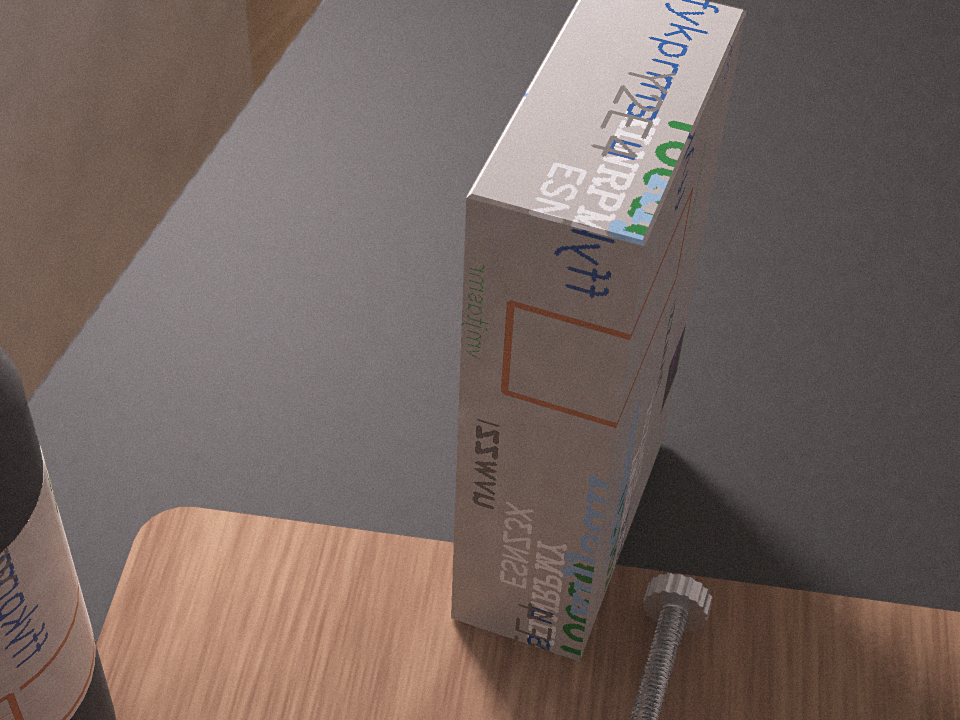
**Question:** If you stretched a string from the box at pixel <581, 307> straight to the bolt at pixel <672, 619>, how long would it be? Answer in cm. Leave out the unit.
**Answer:** 13.5

**Question:** Is the bolt at pixel <672, 619> less than 70cm from the camera? Yes or no?
**Answer:** yes

**Question:** does the camera sit more than 21cm from the point at <951, 430>
Yes or no?
**Answer:** yes

**Question:** What's the distance to the point at <730, 12> from the camera position? Answer in cm. Leave out the unit.
**Answer:** 37.6

